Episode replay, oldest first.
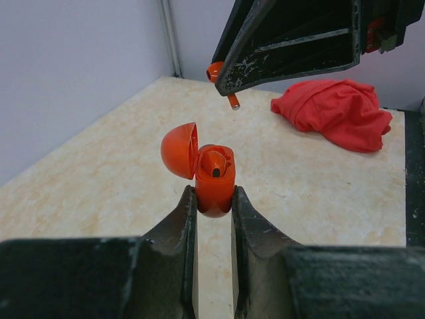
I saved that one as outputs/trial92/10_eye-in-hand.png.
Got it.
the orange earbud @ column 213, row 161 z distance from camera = 126 millimetres
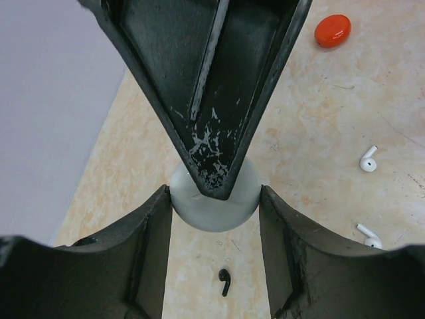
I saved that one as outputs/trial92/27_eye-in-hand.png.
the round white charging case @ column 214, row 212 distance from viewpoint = 132 millimetres
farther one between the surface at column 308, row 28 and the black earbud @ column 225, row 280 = The surface at column 308, row 28
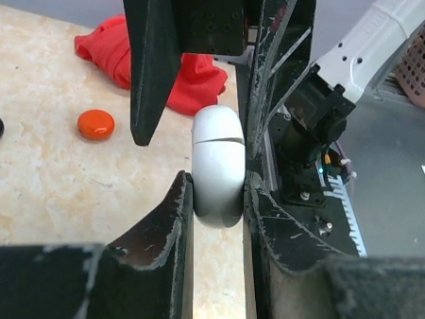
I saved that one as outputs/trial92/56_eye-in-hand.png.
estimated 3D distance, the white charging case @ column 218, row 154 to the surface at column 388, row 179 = 584 millimetres
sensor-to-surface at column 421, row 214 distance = 590 millimetres
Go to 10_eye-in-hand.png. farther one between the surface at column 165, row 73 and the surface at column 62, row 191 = The surface at column 165, row 73
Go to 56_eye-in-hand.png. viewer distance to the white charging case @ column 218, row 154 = 130 millimetres
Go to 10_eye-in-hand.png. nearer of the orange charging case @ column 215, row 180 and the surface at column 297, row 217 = The orange charging case @ column 215, row 180
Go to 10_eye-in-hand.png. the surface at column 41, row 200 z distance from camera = 483 millimetres
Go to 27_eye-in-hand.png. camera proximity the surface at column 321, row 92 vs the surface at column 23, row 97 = The surface at column 321, row 92
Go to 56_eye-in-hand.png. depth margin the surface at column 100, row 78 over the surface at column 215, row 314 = 199 millimetres
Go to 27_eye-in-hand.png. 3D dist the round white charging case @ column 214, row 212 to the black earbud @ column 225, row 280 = 238 millimetres
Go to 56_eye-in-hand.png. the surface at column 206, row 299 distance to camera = 402 millimetres
